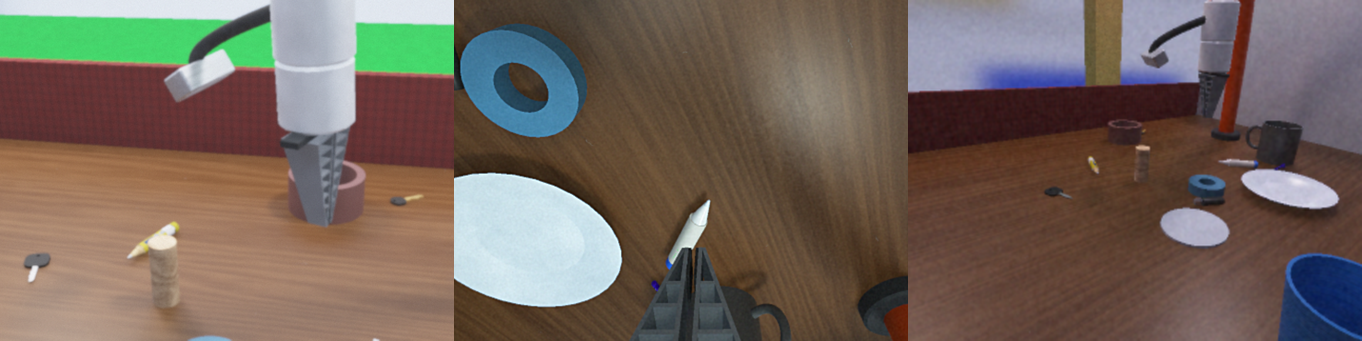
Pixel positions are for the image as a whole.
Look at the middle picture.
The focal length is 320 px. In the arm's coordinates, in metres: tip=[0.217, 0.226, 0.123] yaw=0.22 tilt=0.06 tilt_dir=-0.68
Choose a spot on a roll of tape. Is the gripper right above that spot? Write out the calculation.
Roll of tape: at (503, 94)
Spot straight below the gripper: (697, 139)
Error right in the image ≈ -0.121 m
Error up in the image ≈ 0.044 m
Image right, in the arm's axes = (cos(yaw), sin(yaw)) = (cos(0.22), sin(0.22)) = (0.976, 0.218)
Image up, in the arm's axes = (-sin(yaw), cos(yaw)) = (-0.218, 0.976)
Move = error right * image right + error up * image up = -0.121 * (0.976, 0.218) + 0.044 * (-0.218, 0.976) = (-0.128, 0.017) m
New position = tip + move = (0.217, 0.226) + (-0.128, 0.017) = (0.089, 0.243) m
Distance to move = sqrt((-0.128)^2 + 0.017^2) = 0.129 m
Lined up (within 0.02 m)? 0.129 >= 0.02, so no
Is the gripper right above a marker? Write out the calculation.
Marker: at (689, 232)
Spot straight below the gripper: (697, 139)
Error right in the image ≈ -0.009 m
Error up in the image ≈ -0.083 m
Image right, in the arm's axes = (cos(yaw), sin(yaw)) = (cos(0.22), sin(0.22)) = (0.976, 0.218)
Image up, in the arm's axes = (-sin(yaw), cos(yaw)) = (-0.218, 0.976)
Move = error right * image right + error up * image up = -0.009 * (0.976, 0.218) + (-0.083) * (-0.218, 0.976) = (0.009, -0.083) m
New position = tip + move = (0.217, 0.226) + (0.009, -0.083) = (0.226, 0.143) m
Distance to move = sqrt(0.009^2 + (-0.083)^2) = 0.083 m
Lined up (within 0.02 m)? 0.083 >= 0.02, so no
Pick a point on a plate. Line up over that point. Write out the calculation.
Plate: at (519, 239)
Spot straight below the gripper: (697, 139)
Error right in the image ≈ -0.164 m
Error up in the image ≈ -0.098 m
Image right, in the arm's axes = (cos(yaw), sin(yaw)) = (cos(0.22), sin(0.22)) = (0.976, 0.218)
Image up, in the arm's axes = (-sin(yaw), cos(yaw)) = (-0.218, 0.976)
Move = error right * image right + error up * image up = -0.164 * (0.976, 0.218) + (-0.098) * (-0.218, 0.976) = (-0.139, -0.131) m
New position = tip + move = (0.217, 0.226) + (-0.139, -0.131) = (0.078, 0.095) m
Distance to move = sqrt((-0.139)^2 + (-0.131)^2) = 0.191 m
Already lined up (within 0.02 m)? 0.191 >= 0.02, so no
